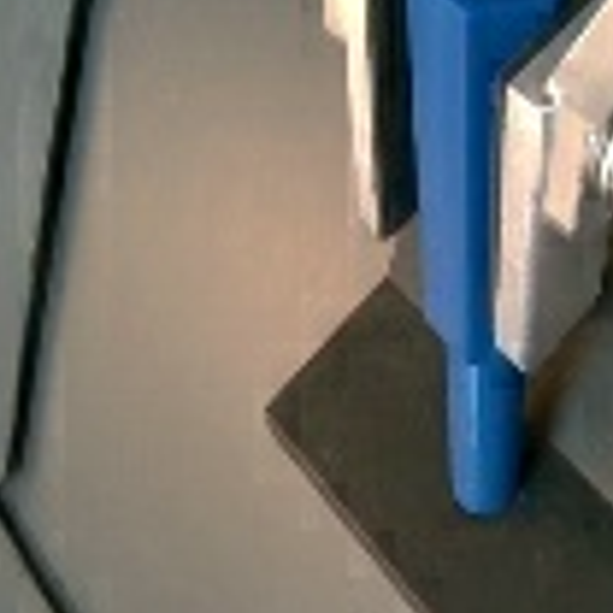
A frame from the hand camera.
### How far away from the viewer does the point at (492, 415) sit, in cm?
In this image, the depth of the point at (492, 415) is roughly 16.9 centimetres.

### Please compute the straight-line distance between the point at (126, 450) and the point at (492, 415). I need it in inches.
distance from the point at (126, 450) to the point at (492, 415) is roughly 7.4 inches

